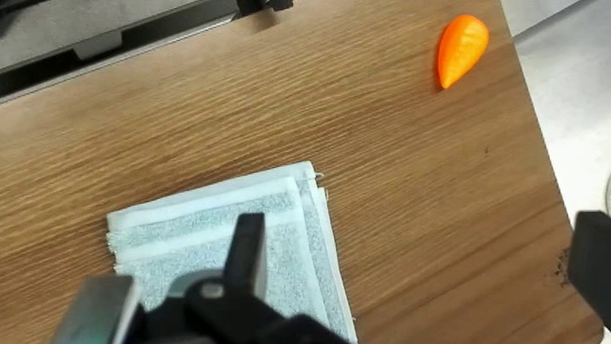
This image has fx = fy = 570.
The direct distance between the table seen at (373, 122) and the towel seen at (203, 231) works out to 0.18m.
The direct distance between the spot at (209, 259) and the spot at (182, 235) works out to 0.03m.
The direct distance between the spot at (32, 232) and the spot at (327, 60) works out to 0.28m.
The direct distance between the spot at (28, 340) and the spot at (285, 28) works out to 0.32m.
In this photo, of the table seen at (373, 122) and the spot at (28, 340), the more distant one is the table seen at (373, 122).
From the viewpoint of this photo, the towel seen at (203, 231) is 0.46m away.
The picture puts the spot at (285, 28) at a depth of 0.49m.
